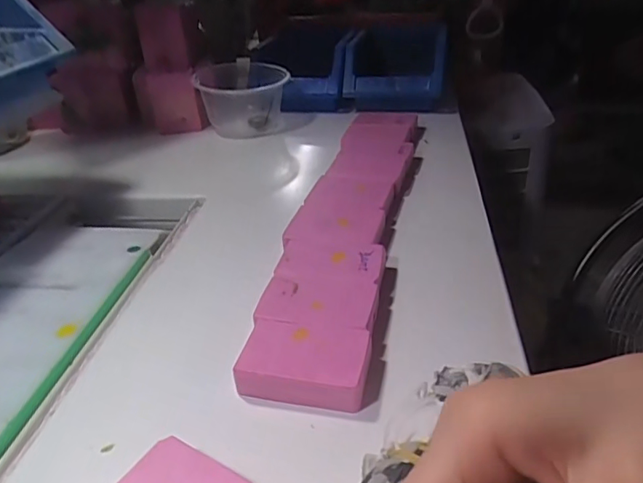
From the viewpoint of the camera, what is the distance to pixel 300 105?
2.244 ft

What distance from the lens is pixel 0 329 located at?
1.090ft

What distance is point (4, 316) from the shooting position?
34.3 cm

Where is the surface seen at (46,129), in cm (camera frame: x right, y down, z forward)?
(-36.4, -14.9, 69.3)

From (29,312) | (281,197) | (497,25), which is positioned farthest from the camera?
(497,25)

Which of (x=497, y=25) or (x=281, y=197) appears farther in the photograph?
(x=497, y=25)

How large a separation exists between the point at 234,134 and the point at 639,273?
0.644 meters

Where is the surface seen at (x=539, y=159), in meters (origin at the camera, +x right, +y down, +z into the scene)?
(0.336, -0.126, 0.807)

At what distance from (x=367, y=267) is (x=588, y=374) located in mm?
204

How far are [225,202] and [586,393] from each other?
540 mm

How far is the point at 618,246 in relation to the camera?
86.6 cm

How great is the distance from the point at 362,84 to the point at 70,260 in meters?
0.401

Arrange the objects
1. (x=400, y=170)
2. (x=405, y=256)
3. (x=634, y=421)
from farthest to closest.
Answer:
(x=405, y=256) → (x=400, y=170) → (x=634, y=421)

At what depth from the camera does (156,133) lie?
0.662 meters

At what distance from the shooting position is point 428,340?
1.995 feet

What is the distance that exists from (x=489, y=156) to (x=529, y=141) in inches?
2.43

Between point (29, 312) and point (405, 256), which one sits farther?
point (405, 256)

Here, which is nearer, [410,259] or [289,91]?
[410,259]

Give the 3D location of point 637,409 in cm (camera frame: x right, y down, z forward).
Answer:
(8.1, 4.3, 13.5)

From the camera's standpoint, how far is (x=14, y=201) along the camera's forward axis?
50.7 cm

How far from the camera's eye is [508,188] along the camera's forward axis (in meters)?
0.794

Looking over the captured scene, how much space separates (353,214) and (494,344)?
0.998 feet

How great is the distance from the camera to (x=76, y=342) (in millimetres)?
322
